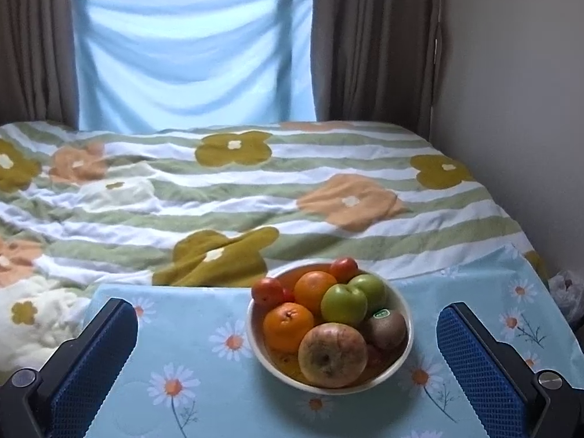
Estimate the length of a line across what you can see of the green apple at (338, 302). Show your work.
Actual size ≈ 5.4 cm
Edges: (321, 299), (368, 308)
Size in the image = √((368 − 321)² + (308 − 299)²) = 48 px
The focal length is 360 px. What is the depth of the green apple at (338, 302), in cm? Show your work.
Depth = focal length × actual size / size in the image = 360 × 5.4 / 48 = 40.5 cm
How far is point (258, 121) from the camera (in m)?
1.680
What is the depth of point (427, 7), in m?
1.304
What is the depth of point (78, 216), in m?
0.916
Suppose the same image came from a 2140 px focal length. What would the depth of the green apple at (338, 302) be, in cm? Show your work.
Depth = focal length × actual size / size in the image = 2140 × 5.4 / 48 = 240.8 cm
